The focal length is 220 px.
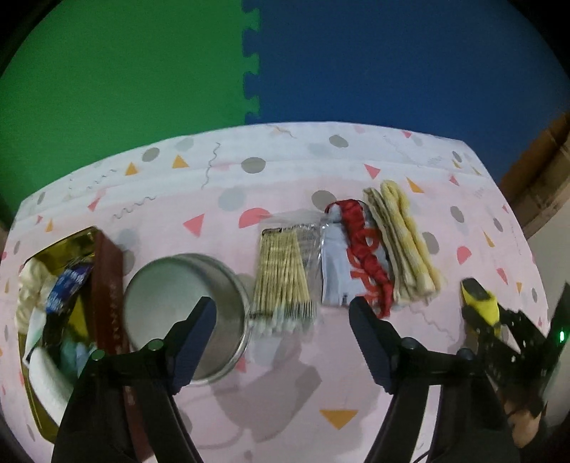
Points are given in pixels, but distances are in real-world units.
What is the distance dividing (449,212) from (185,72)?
1.439ft

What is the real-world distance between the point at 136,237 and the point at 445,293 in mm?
367

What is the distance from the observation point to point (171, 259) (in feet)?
0.536

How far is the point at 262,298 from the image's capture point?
6.91 inches

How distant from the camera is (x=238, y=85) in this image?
0.854 feet

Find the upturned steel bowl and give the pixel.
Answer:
(185, 313)

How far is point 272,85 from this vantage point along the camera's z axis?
270mm

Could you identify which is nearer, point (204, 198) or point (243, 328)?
point (243, 328)

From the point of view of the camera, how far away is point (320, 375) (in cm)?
16.2

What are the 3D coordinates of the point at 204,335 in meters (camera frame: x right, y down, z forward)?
(-0.038, 0.045, 0.094)

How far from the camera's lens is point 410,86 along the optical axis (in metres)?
0.273

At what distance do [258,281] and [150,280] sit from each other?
0.093 meters

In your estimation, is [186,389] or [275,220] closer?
[186,389]

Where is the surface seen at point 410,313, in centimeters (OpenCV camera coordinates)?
(13.1, 7.3, 19.1)

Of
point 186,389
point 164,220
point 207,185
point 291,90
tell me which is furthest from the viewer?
point 291,90

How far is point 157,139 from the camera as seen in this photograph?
29.0 cm

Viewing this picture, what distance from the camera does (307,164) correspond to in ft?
0.903

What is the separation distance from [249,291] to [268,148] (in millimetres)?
197
